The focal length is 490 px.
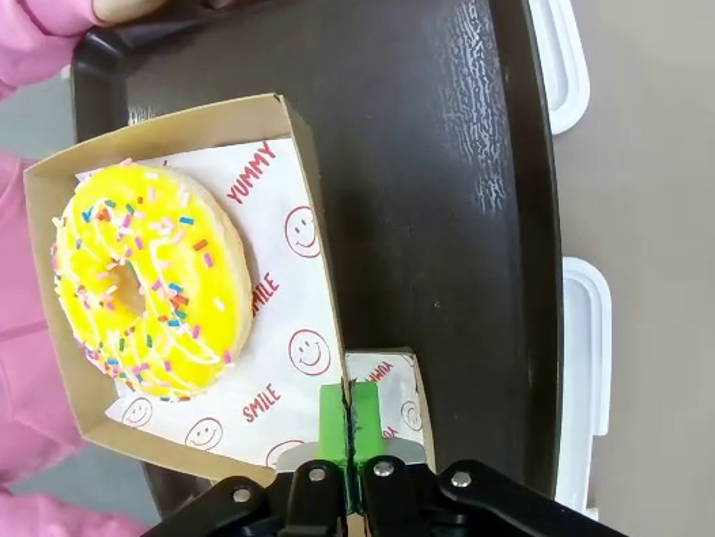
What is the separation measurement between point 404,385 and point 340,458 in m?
0.136

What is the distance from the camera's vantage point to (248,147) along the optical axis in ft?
0.517

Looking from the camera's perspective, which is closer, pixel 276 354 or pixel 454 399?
pixel 276 354

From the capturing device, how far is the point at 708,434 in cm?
41.8

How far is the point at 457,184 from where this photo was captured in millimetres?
250

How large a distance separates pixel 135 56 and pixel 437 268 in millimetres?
242

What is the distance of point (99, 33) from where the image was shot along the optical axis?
10.33 inches

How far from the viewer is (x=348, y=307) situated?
0.279m

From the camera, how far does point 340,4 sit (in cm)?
24.7

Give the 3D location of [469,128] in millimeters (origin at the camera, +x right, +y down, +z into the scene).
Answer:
(58, -72, 243)

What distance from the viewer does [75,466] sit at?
6.374 feet

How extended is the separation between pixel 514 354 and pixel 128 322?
19.6 centimetres

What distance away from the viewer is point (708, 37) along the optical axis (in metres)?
0.346

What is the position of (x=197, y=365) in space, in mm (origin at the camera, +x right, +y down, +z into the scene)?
(-53, 32, 156)

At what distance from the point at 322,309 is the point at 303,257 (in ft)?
0.059

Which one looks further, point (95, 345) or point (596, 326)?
point (596, 326)

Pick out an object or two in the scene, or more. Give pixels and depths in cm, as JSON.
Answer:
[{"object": "yellow donut", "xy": [150, 279], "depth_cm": 15.0}]
